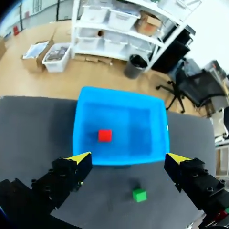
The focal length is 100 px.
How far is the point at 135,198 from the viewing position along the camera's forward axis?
8.25 inches

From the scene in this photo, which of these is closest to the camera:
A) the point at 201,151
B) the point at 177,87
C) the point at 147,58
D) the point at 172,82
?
the point at 201,151

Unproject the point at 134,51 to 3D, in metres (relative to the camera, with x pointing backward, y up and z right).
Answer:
(-1.095, 0.808, 0.227)

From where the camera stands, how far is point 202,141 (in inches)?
13.93

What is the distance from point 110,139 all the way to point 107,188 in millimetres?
143

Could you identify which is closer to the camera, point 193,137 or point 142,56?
point 193,137

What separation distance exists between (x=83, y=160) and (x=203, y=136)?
0.571m

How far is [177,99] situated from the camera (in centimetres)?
142.3

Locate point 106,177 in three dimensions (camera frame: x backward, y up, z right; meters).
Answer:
(-0.233, -0.167, -0.028)

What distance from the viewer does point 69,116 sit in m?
0.265

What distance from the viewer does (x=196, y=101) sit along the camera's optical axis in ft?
3.100

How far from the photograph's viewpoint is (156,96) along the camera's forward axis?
1336 millimetres

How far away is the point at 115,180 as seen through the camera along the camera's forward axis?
0.233 meters

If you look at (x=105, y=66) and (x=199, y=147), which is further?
(x=105, y=66)

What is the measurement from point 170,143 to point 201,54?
2101mm

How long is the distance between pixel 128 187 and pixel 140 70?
1.177m

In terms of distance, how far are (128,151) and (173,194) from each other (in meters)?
0.272

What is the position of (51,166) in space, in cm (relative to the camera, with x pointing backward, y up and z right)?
(-20.5, -13.5, -17.4)

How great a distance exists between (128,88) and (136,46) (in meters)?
0.613

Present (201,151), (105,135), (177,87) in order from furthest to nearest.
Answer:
(177,87) > (201,151) > (105,135)

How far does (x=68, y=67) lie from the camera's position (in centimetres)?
116.0

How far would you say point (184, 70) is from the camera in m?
0.877

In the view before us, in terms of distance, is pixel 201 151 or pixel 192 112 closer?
pixel 201 151
